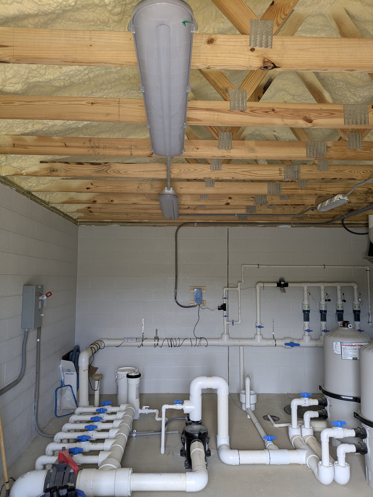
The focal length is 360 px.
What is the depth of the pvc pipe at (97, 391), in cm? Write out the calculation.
Endpoints: (97, 380), (96, 406)
Physical size ≈ 36.9 cm
Size in the image = √((97 - 96)² + (406 - 380)²) = 26 px
Distance = focal length · physical size / size in the image = 360 · 36.9 / 26 = 510.9 cm
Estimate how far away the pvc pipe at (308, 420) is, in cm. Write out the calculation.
Endpoints: (310, 410), (310, 429)
Physical size ≈ 20.5 cm
Size in the image = 429 - 410 = 19 px
Distance = focal length · physical size / size in the image = 360 · 20.5 / 19 = 388.4 cm
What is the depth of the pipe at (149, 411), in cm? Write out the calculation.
Endpoints: (138, 409), (161, 418)
Physical size ≈ 31.9 cm
Size in the image = √((161 - 138)² + (418 - 409)²) = 25 px
Distance = focal length · physical size / size in the image = 360 · 31.9 / 25 = 459.4 cm
